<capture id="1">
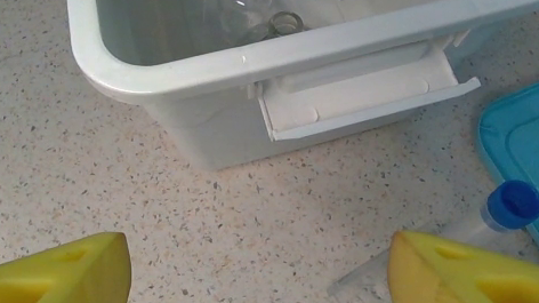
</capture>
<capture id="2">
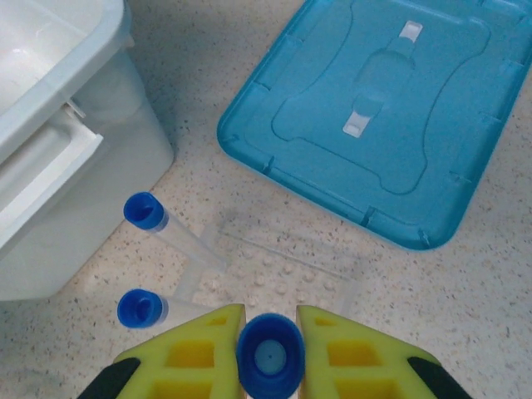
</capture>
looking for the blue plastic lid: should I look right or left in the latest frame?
left
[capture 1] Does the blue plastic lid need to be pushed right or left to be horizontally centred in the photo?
left
